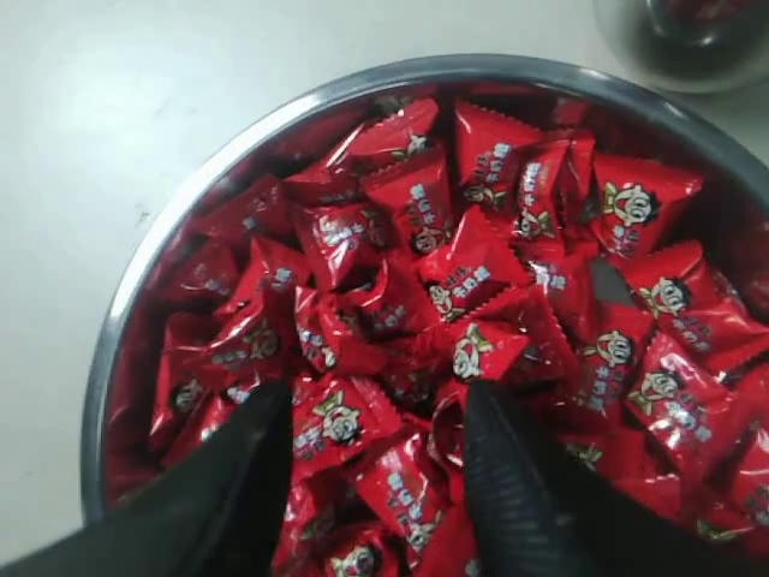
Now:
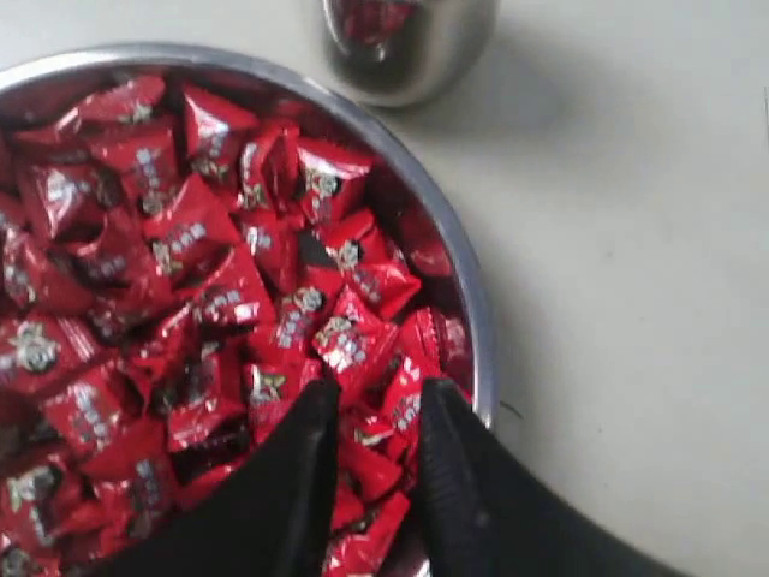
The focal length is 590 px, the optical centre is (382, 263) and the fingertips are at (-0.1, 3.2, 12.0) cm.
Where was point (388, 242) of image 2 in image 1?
[714, 273]
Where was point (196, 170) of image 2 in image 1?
[469, 197]
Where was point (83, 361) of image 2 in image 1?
[385, 430]
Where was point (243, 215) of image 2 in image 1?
[525, 247]
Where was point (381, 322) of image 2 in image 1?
[717, 382]
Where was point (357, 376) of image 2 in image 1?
[696, 454]
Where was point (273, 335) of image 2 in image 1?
[579, 397]
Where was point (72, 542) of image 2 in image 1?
out of view
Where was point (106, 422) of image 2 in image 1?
[419, 504]
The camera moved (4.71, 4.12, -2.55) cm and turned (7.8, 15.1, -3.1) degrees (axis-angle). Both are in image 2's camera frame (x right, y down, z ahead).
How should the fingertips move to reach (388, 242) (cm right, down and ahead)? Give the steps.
In image 1: (714, 273)
Lens distortion: small
With the camera's turn undone = (714, 273) rotated by (-7.8, -15.1, 3.1) degrees = (532, 362)
Parallax in x = 532 - 388 = 144 px
Pixels from centre = 532 - 382 = 150 px
Depth = (focal length · move right - pixels from centre · move ahead) / parallax = (590 · 4.71 - 150 · (-2.55)) / 144 = (2778.9 - (-382.5)) / 144 = 3161.4 / 144 = 22.0 cm
Right of the camera = (x - centre x) · depth / focal length = (388 - 382) · 22.0 / 590 = 0.2 cm
Down from the camera = (y - centre y) · depth / focal length = (242 - 263) · 22.0 / 590 = -0.8 cm
Offset = (right, down, depth) - fingertips = (0.2, -0.8, 22.0) - (-0.1, 3.2, 12.0) = (0.3, -4.0, 10.0) cm
Would closing now pinch that exact spot? no
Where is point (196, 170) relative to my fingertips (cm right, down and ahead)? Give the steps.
In image 1: (469, 197)
Lens distortion: small
With the camera's turn undone = (469, 197) rotated by (-7.8, -15.1, 3.1) degrees = (314, 279)
Parallax in x = 314 - 196 = 118 px
Pixels from centre = 314 - 382 = -68 px
Depth = (focal length · move right - pixels from centre · move ahead) / parallax = (590 · 4.71 - (-68) · (-2.55)) / 118 = (2778.9 - 173.4) / 118 = 2605.5 / 118 = 22.1 cm
Right of the camera = (x - centre x) · depth / focal length = (196 - 382) · 22.1 / 590 = -7.0 cm
Down from the camera = (y - centre y) · depth / focal length = (170 - 263) · 22.1 / 590 = -3.5 cm
Offset = (right, down, depth) - fingertips = (-7.0, -3.5, 22.1) - (-0.1, 3.2, 12.0) = (-6.9, -6.7, 10.1) cm
Would closing now pinch that exact spot? no
